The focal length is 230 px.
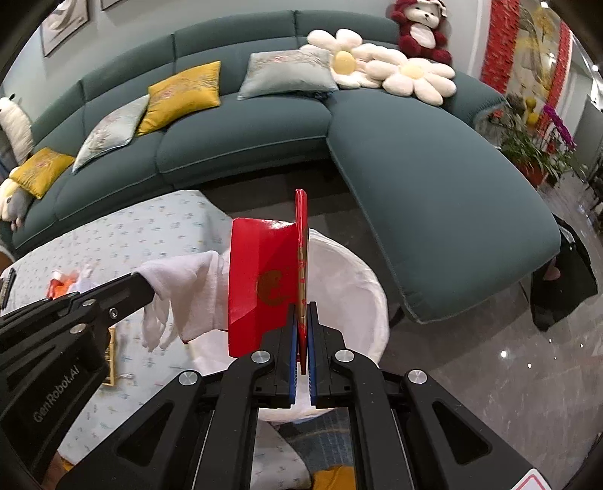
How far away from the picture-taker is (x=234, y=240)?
145mm

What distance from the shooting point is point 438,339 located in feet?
2.226

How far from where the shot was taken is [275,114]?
772 millimetres

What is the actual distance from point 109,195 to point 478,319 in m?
1.601

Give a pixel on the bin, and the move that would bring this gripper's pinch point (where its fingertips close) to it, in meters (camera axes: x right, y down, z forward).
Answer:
(351, 287), offset (0.070, 0.013, 0.211)

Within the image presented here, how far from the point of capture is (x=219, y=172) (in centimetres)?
85.4

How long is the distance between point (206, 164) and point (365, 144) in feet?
1.889

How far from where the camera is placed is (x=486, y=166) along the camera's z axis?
22.06 inches

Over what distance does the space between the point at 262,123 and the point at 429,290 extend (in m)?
0.767

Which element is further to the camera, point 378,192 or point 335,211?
point 335,211

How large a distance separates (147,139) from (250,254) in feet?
3.354

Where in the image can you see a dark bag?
(565, 279)

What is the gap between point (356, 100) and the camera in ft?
2.718

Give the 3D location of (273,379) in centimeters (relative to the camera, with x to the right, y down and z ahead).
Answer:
(-1.0, 4.3, 7.2)

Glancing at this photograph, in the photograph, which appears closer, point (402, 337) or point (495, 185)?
point (495, 185)

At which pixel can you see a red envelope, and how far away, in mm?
(264, 279), 141 mm

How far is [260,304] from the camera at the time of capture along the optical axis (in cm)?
13.7

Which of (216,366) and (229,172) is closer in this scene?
(216,366)

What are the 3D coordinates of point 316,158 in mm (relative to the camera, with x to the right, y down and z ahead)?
(59, -406, 949)

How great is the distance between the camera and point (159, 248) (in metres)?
0.369
